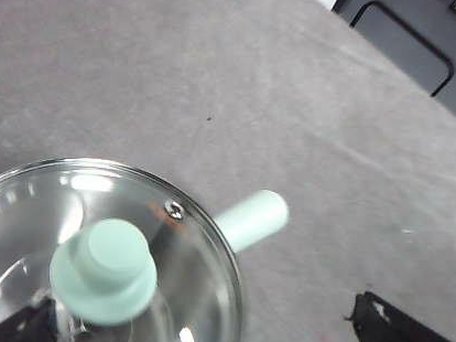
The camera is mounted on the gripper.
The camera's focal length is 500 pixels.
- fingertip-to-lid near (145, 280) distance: 4.6 inches
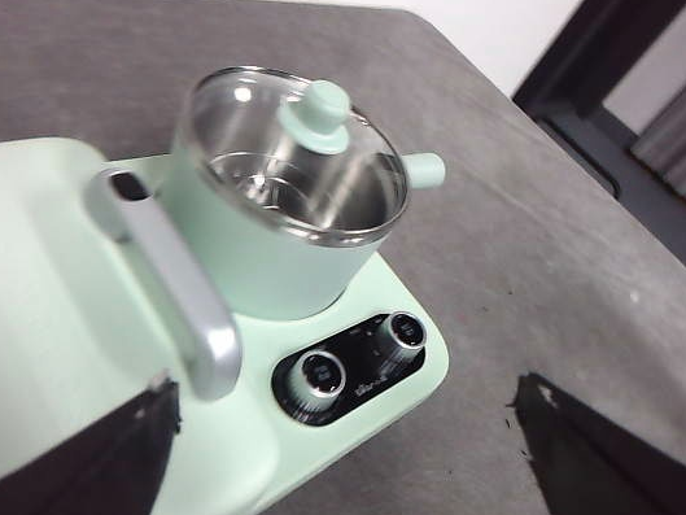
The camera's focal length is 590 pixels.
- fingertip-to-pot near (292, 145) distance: 11.4 inches
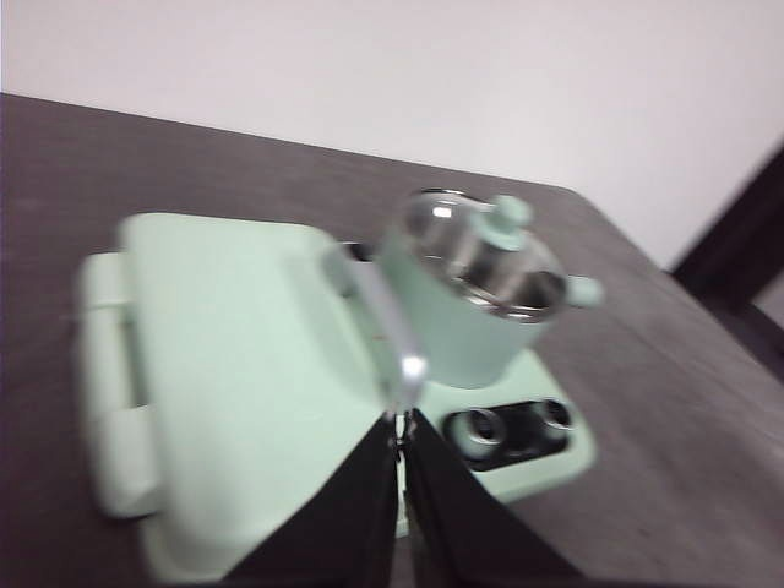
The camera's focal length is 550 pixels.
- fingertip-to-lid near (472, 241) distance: 13.5 inches
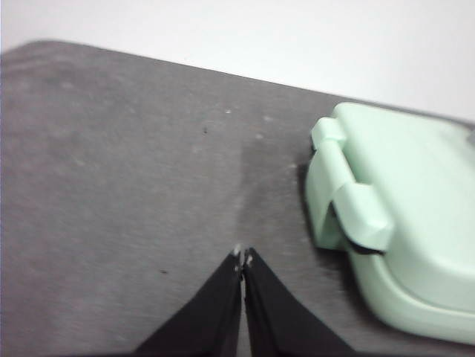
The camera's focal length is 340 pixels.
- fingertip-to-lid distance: 6.3 inches
